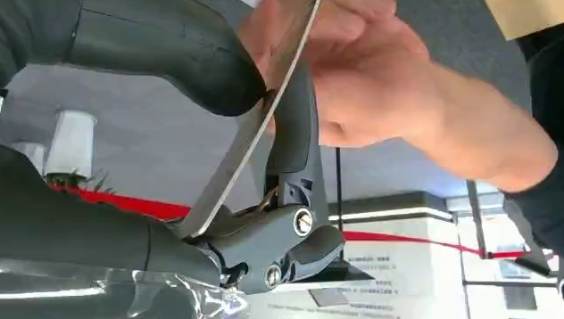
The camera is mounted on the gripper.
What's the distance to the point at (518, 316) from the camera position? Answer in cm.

463.1 cm

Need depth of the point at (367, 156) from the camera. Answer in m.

3.493 m

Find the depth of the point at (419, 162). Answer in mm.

3714 mm

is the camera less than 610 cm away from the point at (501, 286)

yes

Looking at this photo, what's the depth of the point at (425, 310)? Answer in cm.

469.1 cm

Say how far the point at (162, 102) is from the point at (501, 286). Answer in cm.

459.0 cm

